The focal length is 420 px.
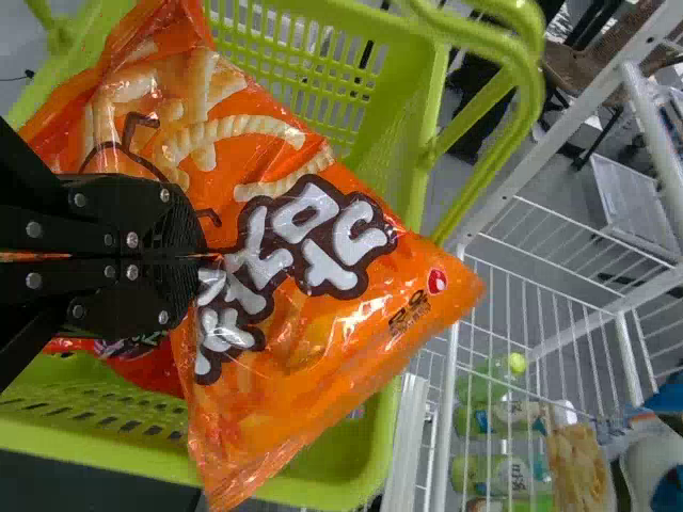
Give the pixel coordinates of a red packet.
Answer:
[149,370]

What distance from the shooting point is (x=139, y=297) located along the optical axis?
13.2 centimetres

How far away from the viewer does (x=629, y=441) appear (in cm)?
36.2

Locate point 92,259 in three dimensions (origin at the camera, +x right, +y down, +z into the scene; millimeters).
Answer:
(-69, 2, 114)

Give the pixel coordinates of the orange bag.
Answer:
(310,352)

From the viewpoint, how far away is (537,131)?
223.3cm

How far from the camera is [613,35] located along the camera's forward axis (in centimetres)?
179.1

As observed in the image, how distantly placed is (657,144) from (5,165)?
1.113 ft

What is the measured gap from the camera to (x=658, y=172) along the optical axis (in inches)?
10.51

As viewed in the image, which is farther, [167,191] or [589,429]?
[589,429]

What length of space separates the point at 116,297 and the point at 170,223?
3.6 centimetres

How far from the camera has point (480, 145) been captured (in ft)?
6.405

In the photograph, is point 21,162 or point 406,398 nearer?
point 21,162

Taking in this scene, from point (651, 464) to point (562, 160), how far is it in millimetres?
2139

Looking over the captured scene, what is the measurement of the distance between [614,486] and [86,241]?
43.0 cm

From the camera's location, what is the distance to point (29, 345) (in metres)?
0.100

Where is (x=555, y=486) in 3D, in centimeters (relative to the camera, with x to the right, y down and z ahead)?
(20.1, 22.5, 40.0)

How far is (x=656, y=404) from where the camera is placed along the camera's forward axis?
15.24 inches

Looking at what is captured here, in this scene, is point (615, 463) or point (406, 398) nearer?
point (615, 463)
